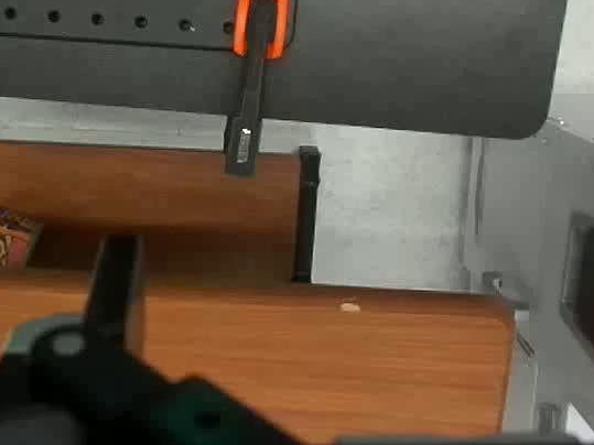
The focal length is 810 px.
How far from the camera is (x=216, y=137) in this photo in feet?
3.960

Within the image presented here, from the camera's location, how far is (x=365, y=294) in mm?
485

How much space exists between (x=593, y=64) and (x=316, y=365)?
0.867m

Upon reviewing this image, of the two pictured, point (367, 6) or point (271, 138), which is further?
point (271, 138)

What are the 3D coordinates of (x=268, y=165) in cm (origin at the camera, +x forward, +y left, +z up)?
(117.2, 4.3, 8.3)

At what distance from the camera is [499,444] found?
102mm

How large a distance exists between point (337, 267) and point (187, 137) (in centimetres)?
30.5

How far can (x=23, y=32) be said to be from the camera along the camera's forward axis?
46.2cm

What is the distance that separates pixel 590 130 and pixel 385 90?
45.4cm

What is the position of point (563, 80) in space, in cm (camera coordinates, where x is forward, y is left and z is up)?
(118.6, -37.9, 20.4)

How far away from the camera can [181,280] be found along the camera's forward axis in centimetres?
47.4

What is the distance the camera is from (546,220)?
0.907m

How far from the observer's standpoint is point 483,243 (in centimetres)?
111.3

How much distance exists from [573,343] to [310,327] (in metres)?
0.448

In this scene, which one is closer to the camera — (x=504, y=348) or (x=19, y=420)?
(x=19, y=420)

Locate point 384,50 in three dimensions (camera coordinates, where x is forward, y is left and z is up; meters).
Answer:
(0.487, -0.052, 0.104)

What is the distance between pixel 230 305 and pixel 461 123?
179 millimetres

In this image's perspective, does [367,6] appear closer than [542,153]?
Yes

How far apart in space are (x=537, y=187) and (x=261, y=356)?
549mm

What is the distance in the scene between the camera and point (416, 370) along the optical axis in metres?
0.486

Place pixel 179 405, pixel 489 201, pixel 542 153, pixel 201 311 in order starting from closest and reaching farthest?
pixel 179 405
pixel 201 311
pixel 542 153
pixel 489 201

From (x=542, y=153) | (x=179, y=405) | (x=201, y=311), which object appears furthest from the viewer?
(x=542, y=153)

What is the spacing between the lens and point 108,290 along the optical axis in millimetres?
131
